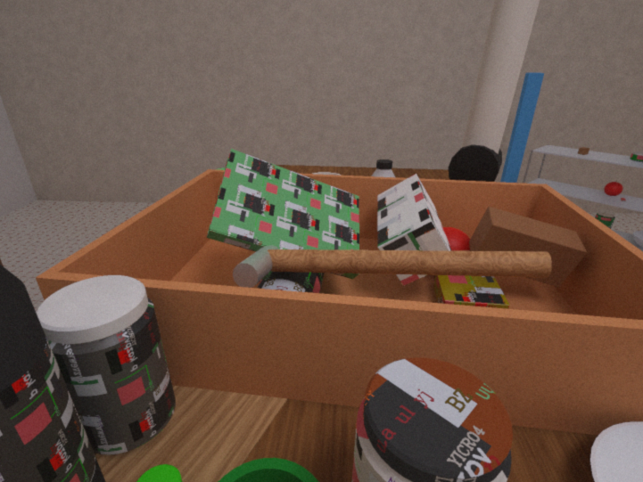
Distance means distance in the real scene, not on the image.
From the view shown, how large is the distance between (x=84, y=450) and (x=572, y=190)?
2.306 m

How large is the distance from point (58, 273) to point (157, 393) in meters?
0.151

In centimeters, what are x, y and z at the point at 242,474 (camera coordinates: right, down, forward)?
(-6.0, 17.6, 27.4)

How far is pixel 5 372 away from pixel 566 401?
0.405 metres

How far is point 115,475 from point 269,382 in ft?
0.467

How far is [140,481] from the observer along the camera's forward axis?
0.265 metres

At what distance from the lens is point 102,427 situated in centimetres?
28.9

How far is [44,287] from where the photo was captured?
34.4 centimetres

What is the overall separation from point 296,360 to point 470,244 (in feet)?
1.052

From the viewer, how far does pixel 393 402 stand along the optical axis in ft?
0.664

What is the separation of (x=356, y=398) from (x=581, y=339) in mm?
197

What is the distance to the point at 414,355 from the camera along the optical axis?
0.321 meters

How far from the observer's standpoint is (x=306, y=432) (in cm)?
33.3

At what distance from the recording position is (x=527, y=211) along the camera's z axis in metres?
0.642

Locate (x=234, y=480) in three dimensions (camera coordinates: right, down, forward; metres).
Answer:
(-0.065, 0.178, 0.270)

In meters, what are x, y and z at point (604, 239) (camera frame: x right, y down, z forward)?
(0.342, -0.002, 0.449)

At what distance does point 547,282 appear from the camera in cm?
49.3

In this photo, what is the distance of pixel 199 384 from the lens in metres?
0.373
